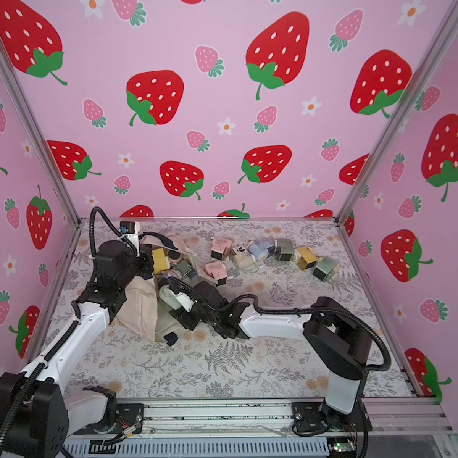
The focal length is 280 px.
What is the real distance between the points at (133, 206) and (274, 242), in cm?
61.5
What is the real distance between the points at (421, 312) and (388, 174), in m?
0.473
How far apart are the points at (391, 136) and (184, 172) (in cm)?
72.4
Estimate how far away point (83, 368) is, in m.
0.841
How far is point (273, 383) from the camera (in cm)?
81.5
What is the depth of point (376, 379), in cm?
82.2
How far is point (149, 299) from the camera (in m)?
0.804
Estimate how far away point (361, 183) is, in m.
1.098
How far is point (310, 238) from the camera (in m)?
1.173
